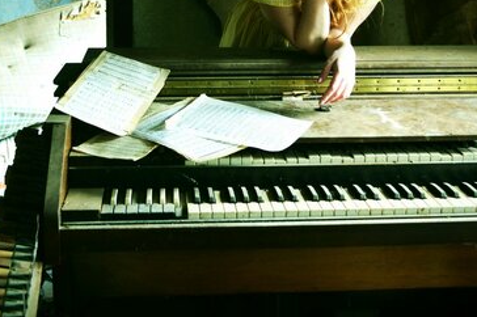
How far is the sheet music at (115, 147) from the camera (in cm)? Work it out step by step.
Opposite edges: (79, 144), (151, 152)
Real size ≈ 21.9 cm
Size in the image = √((151 − 79)² + (152 − 144)²) = 72 px
Focal length ≈ 700 px
Distance from the camera = focal length × real size ÷ size in the image = 700 × 21.9 ÷ 72 = 212.9 cm
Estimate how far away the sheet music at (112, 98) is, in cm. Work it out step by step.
Opposite edges: (55, 107), (169, 70)
Real size ≈ 39.4 cm
Size in the image = √((169 − 55)² + (107 − 70)²) = 120 px
Distance from the camera = focal length × real size ÷ size in the image = 700 × 39.4 ÷ 120 = 229.8 cm
